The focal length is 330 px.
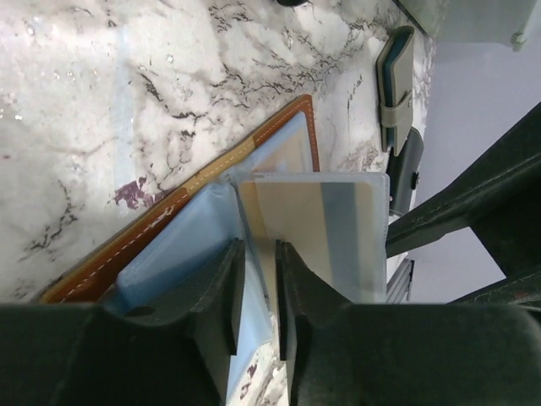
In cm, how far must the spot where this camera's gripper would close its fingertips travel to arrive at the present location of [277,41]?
10.0

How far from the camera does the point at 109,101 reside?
0.095 m

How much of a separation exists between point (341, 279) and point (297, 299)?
0.070 metres

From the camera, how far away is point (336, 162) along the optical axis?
0.822ft

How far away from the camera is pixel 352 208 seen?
0.128 meters

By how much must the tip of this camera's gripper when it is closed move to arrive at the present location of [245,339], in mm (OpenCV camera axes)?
(-7, 46, 12)

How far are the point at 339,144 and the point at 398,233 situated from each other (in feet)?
0.411

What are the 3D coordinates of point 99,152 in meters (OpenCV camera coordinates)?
(-0.050, -0.016, 0.095)

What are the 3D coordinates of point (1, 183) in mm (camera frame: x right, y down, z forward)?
(-63, -6, 76)

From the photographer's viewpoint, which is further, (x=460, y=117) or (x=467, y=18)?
(x=460, y=117)

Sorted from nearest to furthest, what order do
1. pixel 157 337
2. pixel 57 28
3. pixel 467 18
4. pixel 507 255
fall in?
pixel 157 337
pixel 57 28
pixel 507 255
pixel 467 18

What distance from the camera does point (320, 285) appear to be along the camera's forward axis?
9.3 cm

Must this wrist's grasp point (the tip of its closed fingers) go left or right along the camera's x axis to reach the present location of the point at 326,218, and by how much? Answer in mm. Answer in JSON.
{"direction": "right", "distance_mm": 28}

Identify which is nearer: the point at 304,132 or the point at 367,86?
the point at 304,132

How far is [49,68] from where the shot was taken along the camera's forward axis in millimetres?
81

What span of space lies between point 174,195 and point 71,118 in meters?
0.042

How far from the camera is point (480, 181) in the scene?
13.3cm

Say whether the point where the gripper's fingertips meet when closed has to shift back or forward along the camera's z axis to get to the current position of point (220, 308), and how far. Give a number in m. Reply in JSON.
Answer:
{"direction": "back", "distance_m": 0.050}

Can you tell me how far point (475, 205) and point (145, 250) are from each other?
135 millimetres

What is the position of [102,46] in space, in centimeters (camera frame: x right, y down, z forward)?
(-4.7, -4.4, 9.1)

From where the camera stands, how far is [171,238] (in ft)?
0.374

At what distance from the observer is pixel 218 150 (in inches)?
5.41

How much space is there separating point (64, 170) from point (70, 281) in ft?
0.099

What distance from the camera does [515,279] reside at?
0.118 meters

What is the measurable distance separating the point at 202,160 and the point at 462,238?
0.629m

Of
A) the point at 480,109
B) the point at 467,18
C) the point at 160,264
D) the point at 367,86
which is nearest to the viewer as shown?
the point at 160,264

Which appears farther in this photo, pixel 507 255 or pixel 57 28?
pixel 507 255
